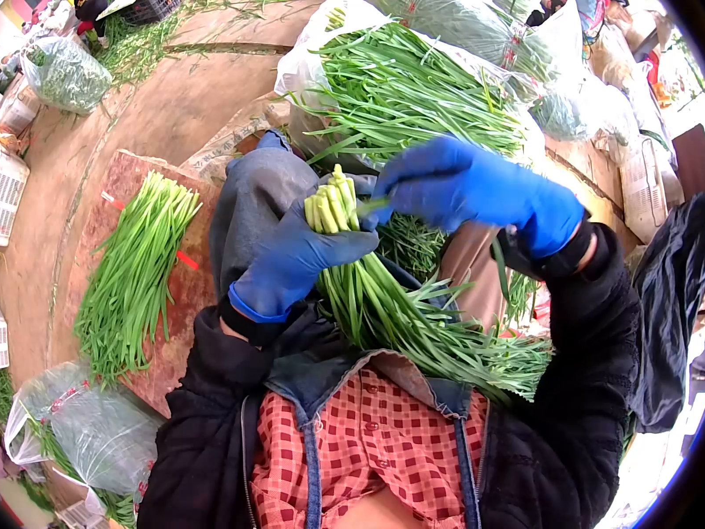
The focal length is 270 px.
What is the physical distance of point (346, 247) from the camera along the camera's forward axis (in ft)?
0.721

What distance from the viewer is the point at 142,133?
0.747 metres

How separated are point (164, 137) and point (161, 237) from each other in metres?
0.692

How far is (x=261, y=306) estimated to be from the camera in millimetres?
231

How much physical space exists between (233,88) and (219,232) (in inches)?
31.77

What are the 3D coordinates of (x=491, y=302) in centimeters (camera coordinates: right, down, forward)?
(22.4, 6.3, 39.0)

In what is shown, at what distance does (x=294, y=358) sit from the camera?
1.076ft

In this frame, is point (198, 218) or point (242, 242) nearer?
point (242, 242)

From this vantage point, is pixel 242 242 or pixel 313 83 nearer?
pixel 242 242

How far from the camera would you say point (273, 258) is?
0.222 metres

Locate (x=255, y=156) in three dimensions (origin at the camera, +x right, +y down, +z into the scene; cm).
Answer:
(-12.9, -14.6, 32.8)

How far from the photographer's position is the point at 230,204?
335 millimetres

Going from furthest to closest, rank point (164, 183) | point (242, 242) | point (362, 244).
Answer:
point (164, 183) → point (242, 242) → point (362, 244)

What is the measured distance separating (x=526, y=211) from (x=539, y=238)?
28 millimetres

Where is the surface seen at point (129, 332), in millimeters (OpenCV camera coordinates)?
(-405, 134, 362)

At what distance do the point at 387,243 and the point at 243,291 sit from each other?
1.559 feet

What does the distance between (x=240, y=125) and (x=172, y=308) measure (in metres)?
0.665

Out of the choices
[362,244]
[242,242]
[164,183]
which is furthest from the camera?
[164,183]

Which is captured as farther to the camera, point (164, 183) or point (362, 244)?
point (164, 183)

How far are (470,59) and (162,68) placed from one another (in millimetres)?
1301

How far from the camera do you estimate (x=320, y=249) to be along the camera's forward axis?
0.715ft

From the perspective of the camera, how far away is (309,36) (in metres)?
0.378

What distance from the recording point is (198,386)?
230 millimetres
